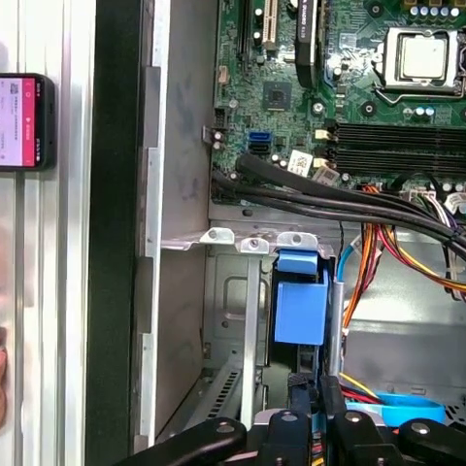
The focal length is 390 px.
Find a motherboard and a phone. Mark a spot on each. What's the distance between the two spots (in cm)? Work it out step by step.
Motherboard: pixel (351, 94), depth ≈ 29.5 cm
Phone: pixel (16, 101), depth ≈ 31.8 cm
Gap across the image ≈ 27.7 cm
Depth gap = 31.8 - 29.5 = 2.3 cm
Straight-line distance = sqrt(gap across the image^2 + depth gap^2) = sqrt(27.7^2 + 2.3^2) = 27.8 cm
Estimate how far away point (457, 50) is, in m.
0.285
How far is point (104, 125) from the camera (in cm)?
14.8
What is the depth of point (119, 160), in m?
0.149
